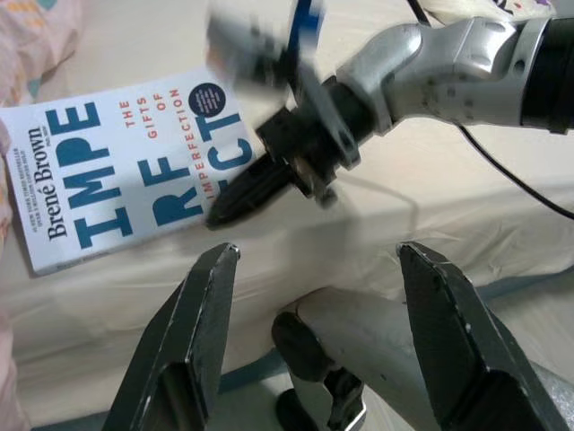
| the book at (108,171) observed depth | 31 cm |
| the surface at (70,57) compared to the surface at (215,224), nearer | the surface at (215,224) |
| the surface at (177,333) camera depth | 7 cm |
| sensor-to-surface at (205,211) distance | 31 cm |
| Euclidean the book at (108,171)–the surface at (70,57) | 23 cm |
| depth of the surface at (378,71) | 25 cm |
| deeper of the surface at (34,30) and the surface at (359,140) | the surface at (34,30) |
